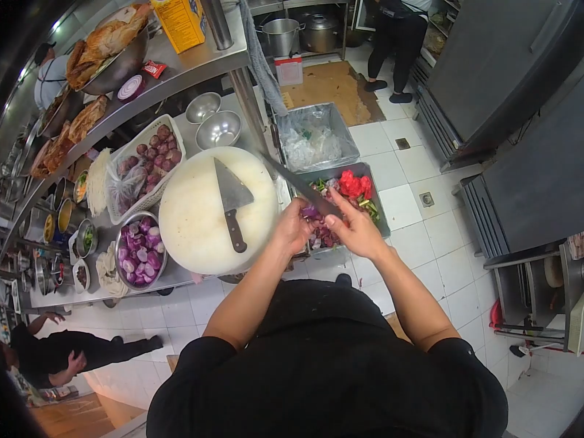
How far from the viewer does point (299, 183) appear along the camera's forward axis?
421 millimetres

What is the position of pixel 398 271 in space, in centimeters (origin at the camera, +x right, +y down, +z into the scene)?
(20.2, 10.3, 39.0)

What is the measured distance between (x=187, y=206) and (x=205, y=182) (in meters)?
0.084

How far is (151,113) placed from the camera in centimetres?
133.3

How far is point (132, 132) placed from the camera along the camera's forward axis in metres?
1.490

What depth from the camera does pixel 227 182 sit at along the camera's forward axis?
588mm

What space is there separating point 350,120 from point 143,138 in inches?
60.50

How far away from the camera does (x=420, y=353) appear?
330mm

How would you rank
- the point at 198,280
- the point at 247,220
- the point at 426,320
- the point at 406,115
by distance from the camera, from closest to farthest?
the point at 426,320, the point at 247,220, the point at 198,280, the point at 406,115

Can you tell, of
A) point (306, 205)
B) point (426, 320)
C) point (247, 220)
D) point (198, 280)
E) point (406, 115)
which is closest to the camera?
point (426, 320)

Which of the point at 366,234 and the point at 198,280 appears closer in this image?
the point at 366,234

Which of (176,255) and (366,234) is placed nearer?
(366,234)

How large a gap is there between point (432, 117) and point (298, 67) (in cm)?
117.4

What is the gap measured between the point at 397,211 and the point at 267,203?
1.209 m

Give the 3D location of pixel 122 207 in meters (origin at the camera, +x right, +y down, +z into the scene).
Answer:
(-0.619, -0.036, 0.647)

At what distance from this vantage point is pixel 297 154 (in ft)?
3.623

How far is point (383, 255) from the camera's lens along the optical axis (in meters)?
0.403

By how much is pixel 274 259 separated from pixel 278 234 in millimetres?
52

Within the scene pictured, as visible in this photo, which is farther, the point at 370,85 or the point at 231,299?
the point at 370,85

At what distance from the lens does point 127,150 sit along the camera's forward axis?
2.285 ft

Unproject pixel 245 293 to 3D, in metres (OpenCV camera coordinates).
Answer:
(-0.089, 0.140, 0.404)

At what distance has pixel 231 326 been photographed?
36.0 cm

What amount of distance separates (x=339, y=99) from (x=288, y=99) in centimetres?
46.2
